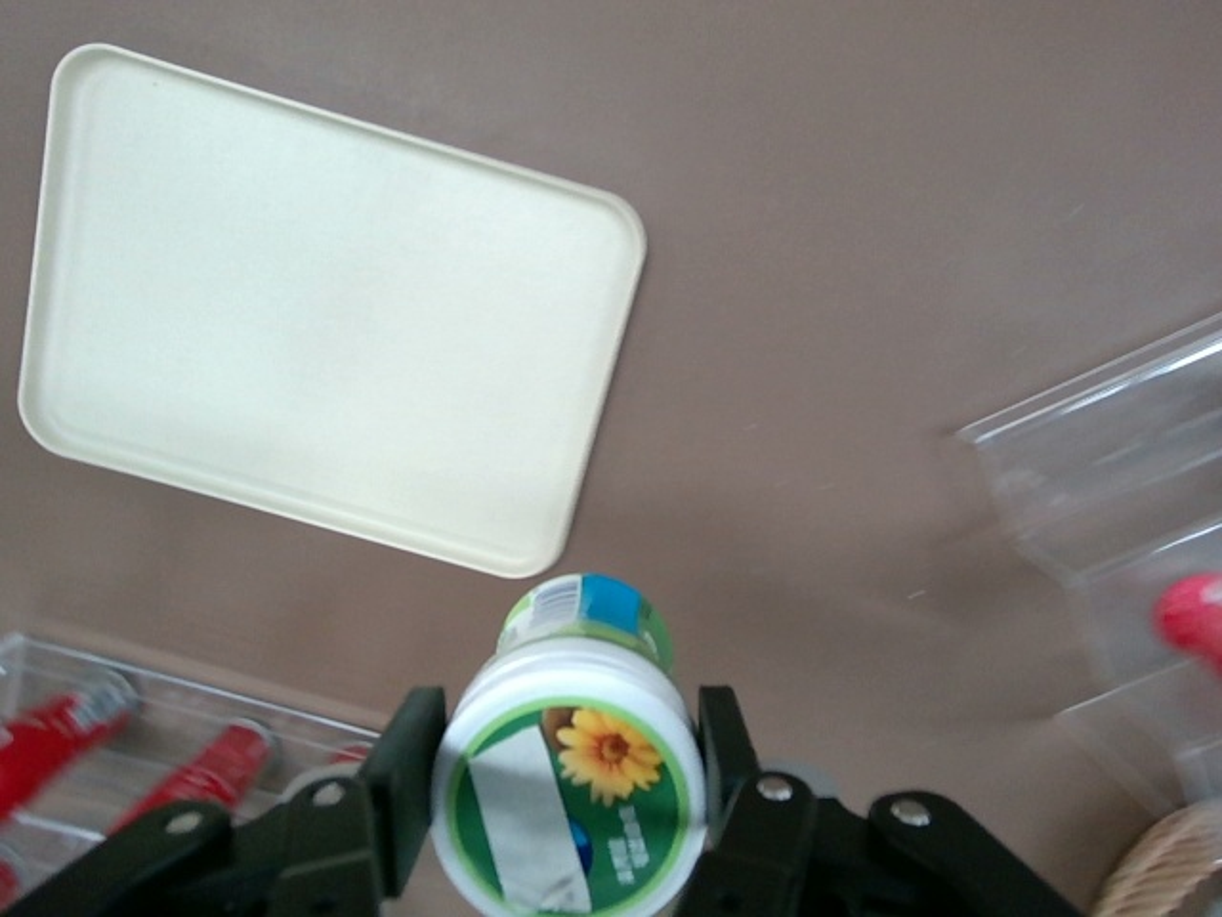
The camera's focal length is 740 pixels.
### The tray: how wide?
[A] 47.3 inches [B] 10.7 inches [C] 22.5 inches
[B] 10.7 inches

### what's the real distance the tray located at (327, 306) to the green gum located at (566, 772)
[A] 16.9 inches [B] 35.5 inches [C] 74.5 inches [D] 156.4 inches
[A] 16.9 inches

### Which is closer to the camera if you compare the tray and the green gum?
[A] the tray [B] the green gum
[B] the green gum

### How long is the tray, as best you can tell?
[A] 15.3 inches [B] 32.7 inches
[A] 15.3 inches

